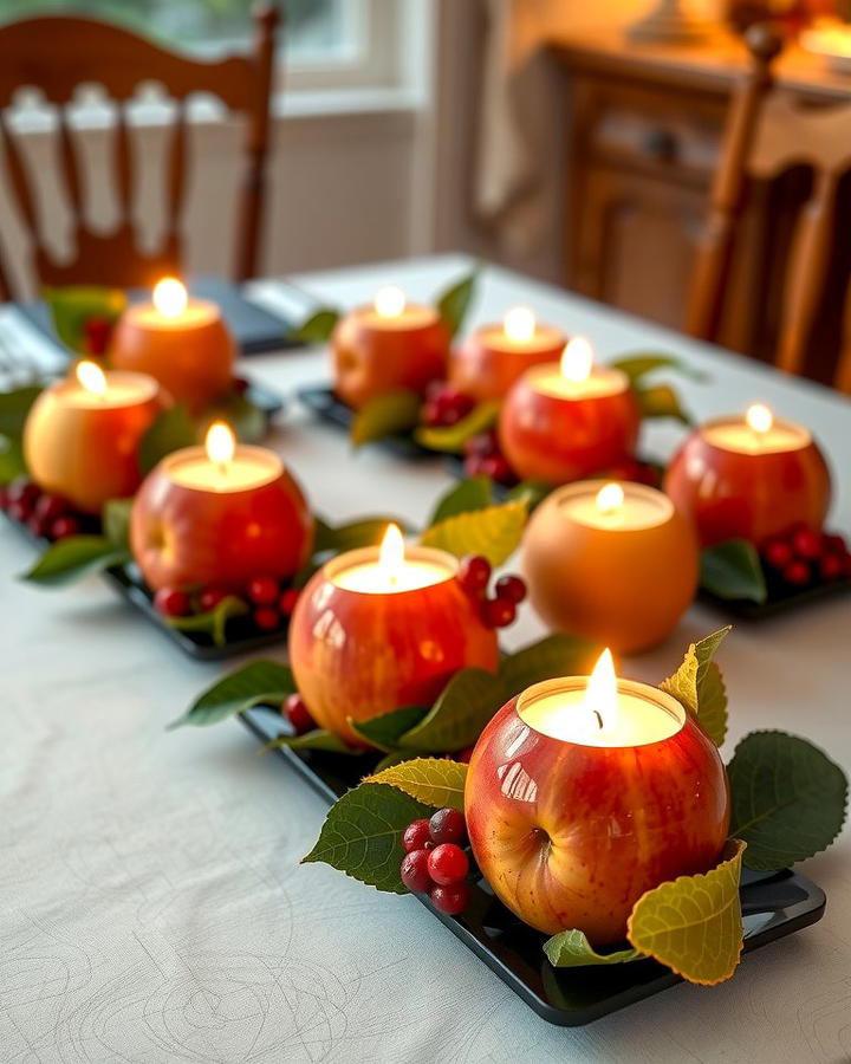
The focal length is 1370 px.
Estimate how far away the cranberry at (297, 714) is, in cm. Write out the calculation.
Endpoints: (287, 696), (308, 732)
Actual size ≈ 1.9 cm
Size in the image = sqrt((308 - 287)^2 + (732 - 696)^2) = 42 px
Distance = focal length * actual size / size in the image = 1370 * 1.9 / 42 = 62.0 cm
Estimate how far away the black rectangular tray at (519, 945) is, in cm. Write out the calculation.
Endpoints: (240, 718), (827, 898)
Actual size ≈ 21.9 cm
Size in the image = sqrt((827 - 240)^2 + (898 - 718)^2) = 614 px
Distance = focal length * actual size / size in the image = 1370 * 21.9 / 614 = 48.9 cm
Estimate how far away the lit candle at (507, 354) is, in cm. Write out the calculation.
Endpoints: (454, 389), (546, 325)
Actual size ≈ 8.0 cm
Size in the image = sqrt((546 - 454)^2 + (389 - 325)^2) = 112 px
Distance = focal length * actual size / size in the image = 1370 * 8.0 / 112 = 97.9 cm
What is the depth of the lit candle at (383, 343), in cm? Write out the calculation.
Endpoints: (330, 350), (451, 350)
Actual size ≈ 9.0 cm
Size in the image = 451 - 330 = 121 px
Distance = focal length * actual size / size in the image = 1370 * 9.0 / 121 = 101.9 cm
